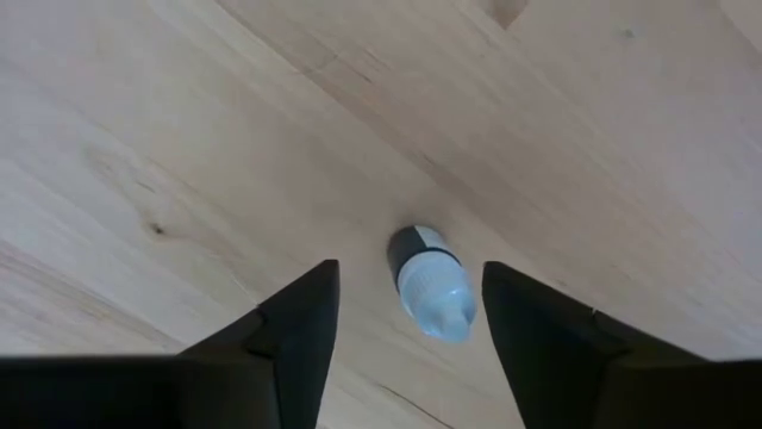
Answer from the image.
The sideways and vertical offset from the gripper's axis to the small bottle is 0.2cm to the right and 0.9cm up.
